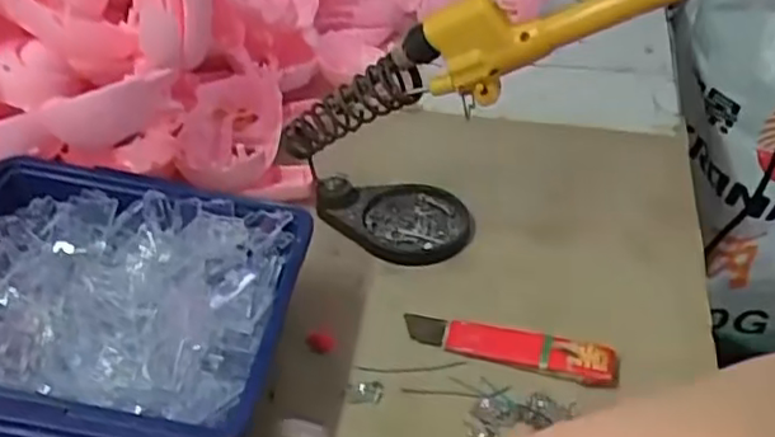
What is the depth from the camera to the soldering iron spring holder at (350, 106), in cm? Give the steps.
Opposite edges: (279, 145), (418, 71)
Real size parallel to the image plane ~ 9.1 cm
Size in pixels = sqrt((418 - 279)**2 + (145 - 71)**2) = 157 px
Focal length ~ 750 px
Distance = focal length * real size / size in pixels = 750 * 9.1 / 157 = 43.5 cm
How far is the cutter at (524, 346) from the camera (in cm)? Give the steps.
Opposite edges: (406, 328), (618, 369)
Real size parallel to the image plane ~ 10.9 cm
Size in pixels = sqrt((618 - 406)**2 + (369 - 328)**2) = 216 px
Distance = focal length * real size / size in pixels = 750 * 10.9 / 216 = 37.8 cm
